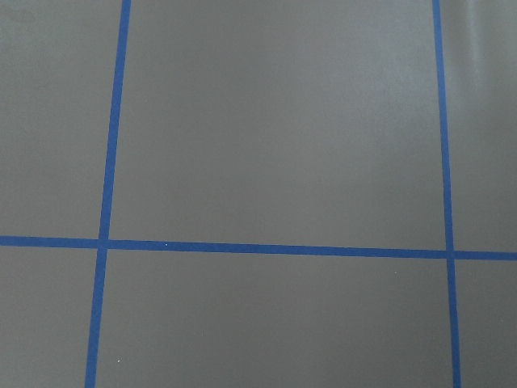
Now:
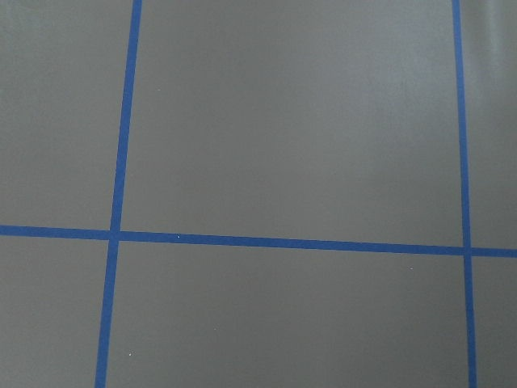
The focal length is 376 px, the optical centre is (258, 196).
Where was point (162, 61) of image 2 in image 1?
[149, 73]
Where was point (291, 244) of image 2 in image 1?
[277, 250]
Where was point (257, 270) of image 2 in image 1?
[244, 276]
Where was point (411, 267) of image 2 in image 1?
[395, 271]
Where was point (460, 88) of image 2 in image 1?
[441, 95]
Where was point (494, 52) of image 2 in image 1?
[475, 59]
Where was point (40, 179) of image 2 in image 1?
[30, 189]
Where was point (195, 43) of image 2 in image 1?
[182, 54]
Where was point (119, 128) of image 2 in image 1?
[108, 138]
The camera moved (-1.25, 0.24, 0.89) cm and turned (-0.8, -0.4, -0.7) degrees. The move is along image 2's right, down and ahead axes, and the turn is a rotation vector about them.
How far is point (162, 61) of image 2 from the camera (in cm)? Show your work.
Same point in image 1: (149, 73)
Lens distortion: small
Corrected for the turn = (149, 73) rotated by (0.8, 0.4, 0.7) degrees = (153, 66)
Shift in x = 153 - 162 = -9 px, too small to triangulate
Depth by eye: about 41.9 cm
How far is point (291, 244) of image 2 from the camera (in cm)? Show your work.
Same point in image 1: (277, 250)
Lens distortion: small
Corrected for the turn = (277, 250) rotated by (0.8, 0.4, 0.7) degrees = (279, 245)
Shift in x = 279 - 291 = -12 px
Pixels from centre = 279 - 258 = 21 px
Depth = (focal length * move right - pixels from centre * move ahead) / shift = (376 * (-1.25) - 21 * 0.89) / (-12) = (-470 - 18.69) / (-12) = -488.69 / (-12) = 40.7 cm
